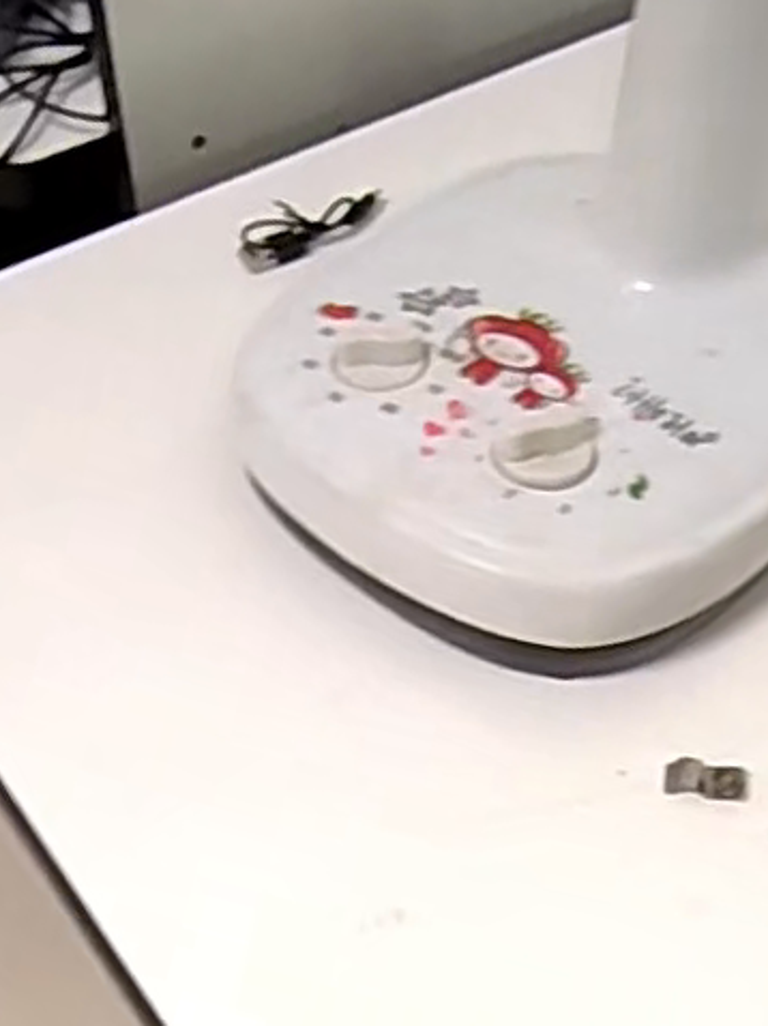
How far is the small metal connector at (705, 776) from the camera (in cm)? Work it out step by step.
Opposite edges: (663, 773), (748, 784)
Actual size ≈ 2.4 cm
Apparent size = √((748 − 663)² + (784 − 773)²) = 86 px
Focal length ≈ 1270 px
Distance = focal length × actual size / apparent size = 1270 × 2.4 / 86 = 35.4 cm
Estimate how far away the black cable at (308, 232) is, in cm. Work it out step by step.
Opposite edges: (242, 262), (379, 190)
Actual size ≈ 6.5 cm
Apparent size = √((379 − 242)² + (262 − 190)²) = 155 px
Distance = focal length × actual size / apparent size = 1270 × 6.5 / 155 = 53.3 cm
